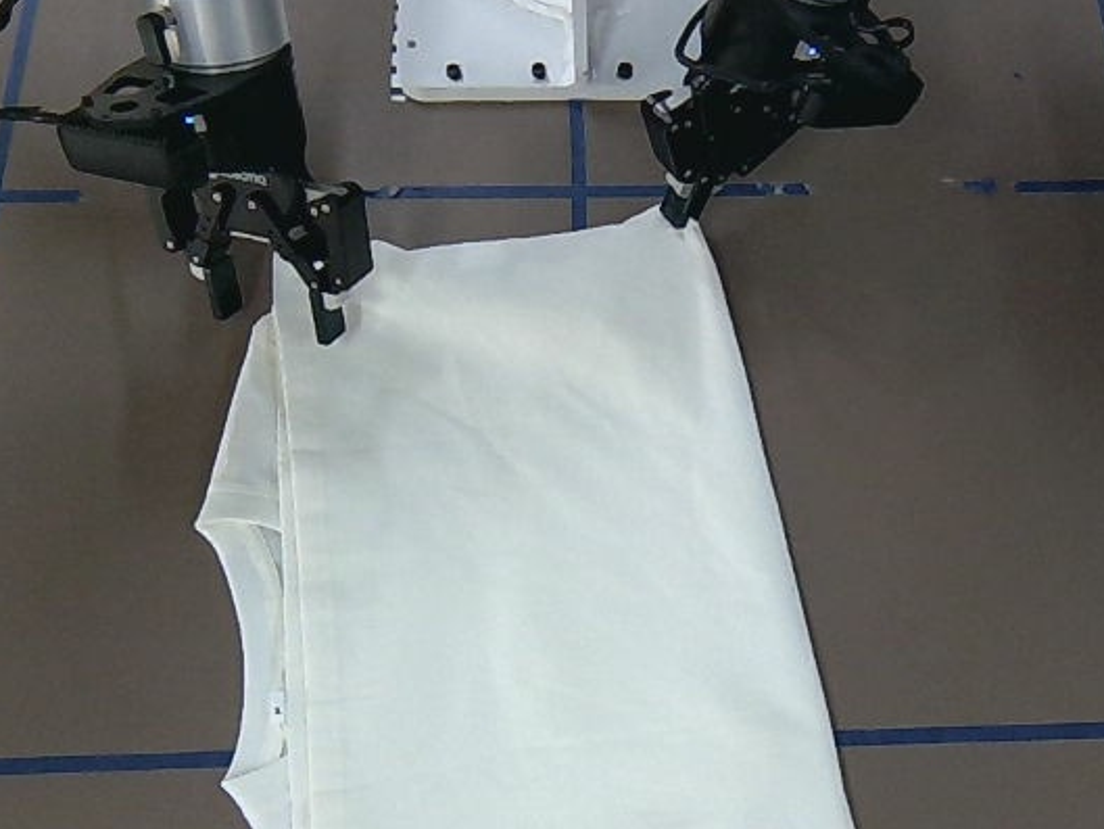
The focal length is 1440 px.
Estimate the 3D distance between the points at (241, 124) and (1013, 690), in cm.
54.8
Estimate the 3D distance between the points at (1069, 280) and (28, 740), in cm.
72.0
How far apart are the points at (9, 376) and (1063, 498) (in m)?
0.677
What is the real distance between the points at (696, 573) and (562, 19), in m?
0.425
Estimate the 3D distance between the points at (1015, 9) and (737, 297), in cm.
34.4
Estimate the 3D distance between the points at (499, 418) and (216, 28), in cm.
27.6
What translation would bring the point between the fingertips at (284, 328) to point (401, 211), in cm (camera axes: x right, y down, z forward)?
6.2, -9.0, 6.3
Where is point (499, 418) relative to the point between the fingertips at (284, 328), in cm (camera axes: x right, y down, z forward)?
13.8, 5.8, -0.8
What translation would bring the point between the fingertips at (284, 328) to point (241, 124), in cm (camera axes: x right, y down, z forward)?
1.1, -9.3, -12.5
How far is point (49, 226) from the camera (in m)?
0.965
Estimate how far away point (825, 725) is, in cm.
82.7
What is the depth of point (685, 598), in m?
0.864
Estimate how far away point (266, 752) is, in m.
0.819
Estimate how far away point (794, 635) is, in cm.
84.8
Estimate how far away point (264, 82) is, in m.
0.796
